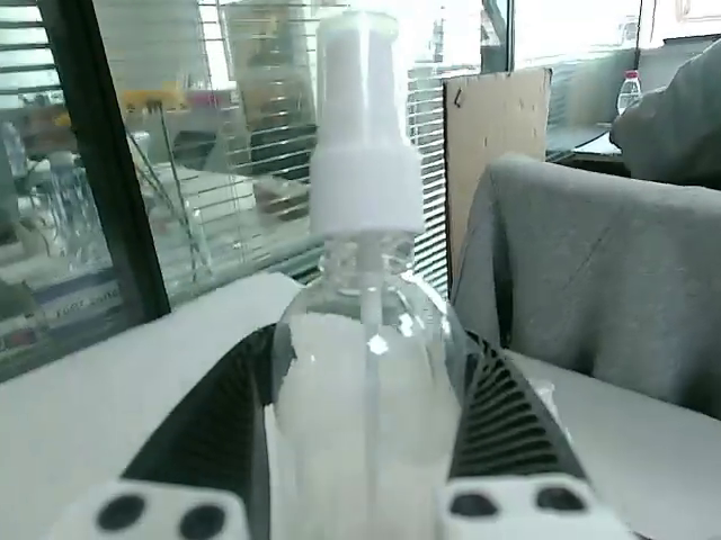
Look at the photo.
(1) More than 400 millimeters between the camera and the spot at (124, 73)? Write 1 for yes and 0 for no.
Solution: 1
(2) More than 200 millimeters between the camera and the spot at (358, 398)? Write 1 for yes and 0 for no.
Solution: 0
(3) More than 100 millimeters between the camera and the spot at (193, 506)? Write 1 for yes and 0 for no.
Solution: 0
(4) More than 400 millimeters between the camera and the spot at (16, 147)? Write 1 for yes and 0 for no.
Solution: 1
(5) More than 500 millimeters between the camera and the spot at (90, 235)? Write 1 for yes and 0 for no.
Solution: 1
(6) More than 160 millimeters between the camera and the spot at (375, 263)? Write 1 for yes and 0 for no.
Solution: 0
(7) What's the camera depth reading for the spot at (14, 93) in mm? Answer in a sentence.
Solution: From where the picture was taken, the spot at (14, 93) is about 570 millimeters away.
